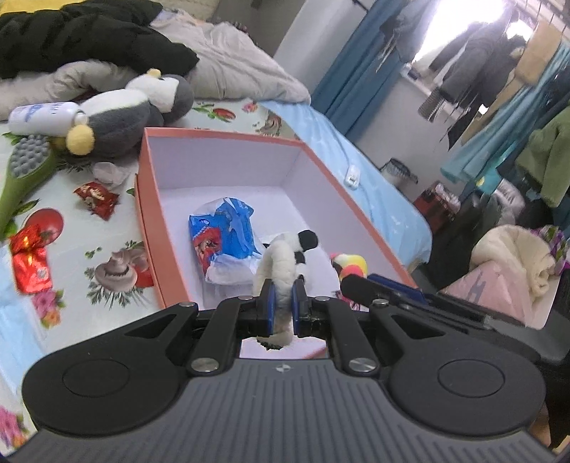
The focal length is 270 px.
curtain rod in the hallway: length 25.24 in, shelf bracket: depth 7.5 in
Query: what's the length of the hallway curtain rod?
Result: 25.24 in
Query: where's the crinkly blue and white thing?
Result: it's inside the big pinkish box.
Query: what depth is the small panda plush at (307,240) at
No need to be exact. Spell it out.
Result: four hundred four millimetres
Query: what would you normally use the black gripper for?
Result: it's for grabbing and holding things.
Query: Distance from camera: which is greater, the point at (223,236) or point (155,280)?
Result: the point at (223,236)
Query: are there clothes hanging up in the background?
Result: yes, on the right
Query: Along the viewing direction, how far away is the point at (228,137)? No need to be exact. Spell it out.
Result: four hundred fourteen millimetres
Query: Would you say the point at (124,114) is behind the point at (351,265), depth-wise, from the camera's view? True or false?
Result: true
